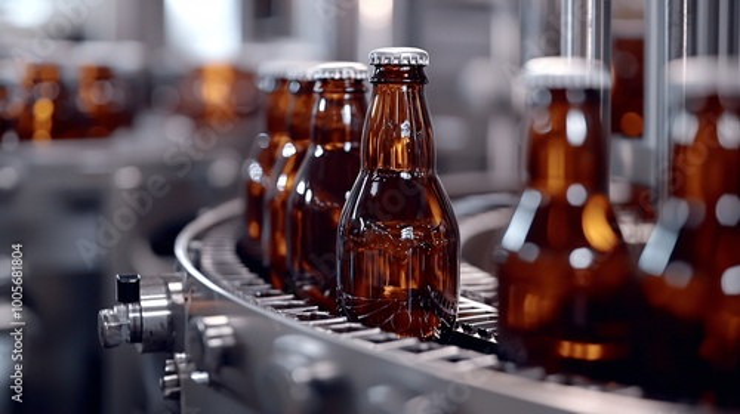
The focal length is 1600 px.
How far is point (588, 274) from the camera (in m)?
0.629
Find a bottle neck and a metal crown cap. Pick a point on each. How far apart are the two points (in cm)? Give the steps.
Bottle neck: pixel (398, 123), depth ≈ 70.4 cm
Metal crown cap: pixel (566, 73), depth ≈ 62.6 cm
Gap in the image plane ≈ 6.6 cm
Depth gap = 70.4 − 62.6 = 7.8 cm
Straight-line distance = √(gap in the image plane² + depth gap²) = √(6.6² + 7.8²) = 10.2 cm
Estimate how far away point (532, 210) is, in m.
0.642
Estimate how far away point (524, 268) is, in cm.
63.8
